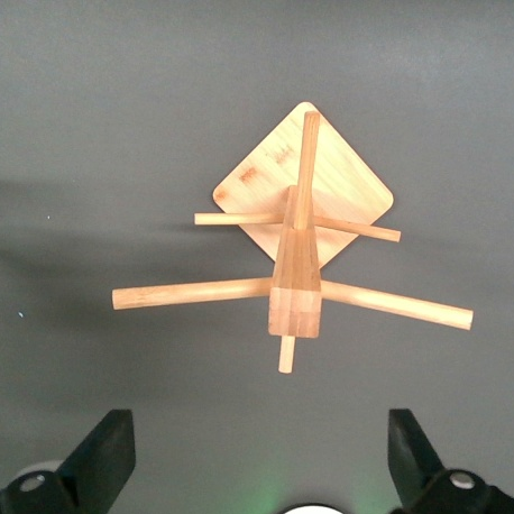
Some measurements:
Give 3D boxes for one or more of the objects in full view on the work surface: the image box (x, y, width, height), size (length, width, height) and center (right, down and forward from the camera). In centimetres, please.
- wooden mug rack: [112, 102, 360, 272]; [15.9, 15.7, 34.1]; [3.8, -2.8, 36.8] cm

